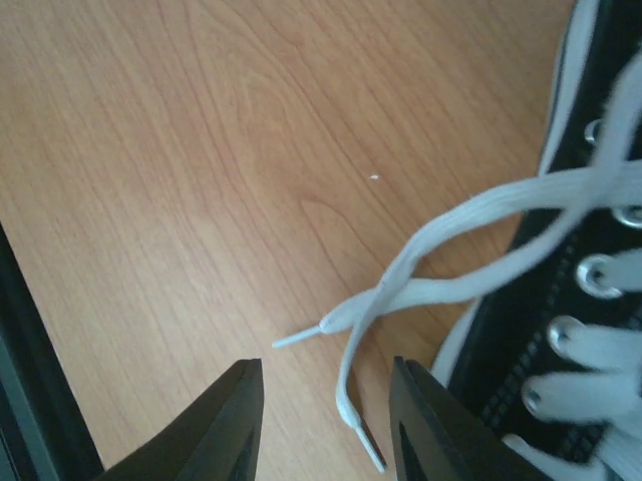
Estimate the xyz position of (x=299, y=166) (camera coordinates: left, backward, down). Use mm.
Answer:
(9, -157, -29)

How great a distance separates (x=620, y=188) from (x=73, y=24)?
22.2 cm

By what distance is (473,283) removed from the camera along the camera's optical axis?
0.118m

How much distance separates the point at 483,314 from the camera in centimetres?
11.3

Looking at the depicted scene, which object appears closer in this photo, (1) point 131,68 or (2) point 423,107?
(2) point 423,107

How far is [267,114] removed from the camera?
0.162 metres

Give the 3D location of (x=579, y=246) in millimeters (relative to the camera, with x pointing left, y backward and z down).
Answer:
(-61, -92, 1)

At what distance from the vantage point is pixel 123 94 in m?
0.173

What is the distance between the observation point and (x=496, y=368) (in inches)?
4.13

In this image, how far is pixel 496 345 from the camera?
0.106m

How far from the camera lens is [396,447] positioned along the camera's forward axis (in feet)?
0.279

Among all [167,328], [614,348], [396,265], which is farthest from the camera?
[167,328]

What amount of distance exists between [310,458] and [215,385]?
9.3cm

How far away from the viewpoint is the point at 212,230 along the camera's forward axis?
0.527 feet

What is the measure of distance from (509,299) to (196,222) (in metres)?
0.119

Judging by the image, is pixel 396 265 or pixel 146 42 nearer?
pixel 396 265

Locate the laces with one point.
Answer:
(401, 291)

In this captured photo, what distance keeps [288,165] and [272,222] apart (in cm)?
2.4
